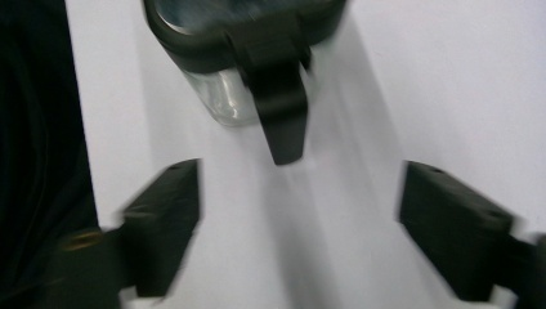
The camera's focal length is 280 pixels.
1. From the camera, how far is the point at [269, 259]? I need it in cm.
The camera is 16.1 cm from the point at [269, 259].
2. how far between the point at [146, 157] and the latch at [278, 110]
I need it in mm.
I'd say 111 mm.
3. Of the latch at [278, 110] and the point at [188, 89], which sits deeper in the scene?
The point at [188, 89], it's more distant.
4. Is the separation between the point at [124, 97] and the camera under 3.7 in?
no
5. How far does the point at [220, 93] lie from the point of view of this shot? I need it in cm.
Roughly 17.8 cm.
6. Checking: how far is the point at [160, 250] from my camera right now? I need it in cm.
The depth is 6.6 cm.
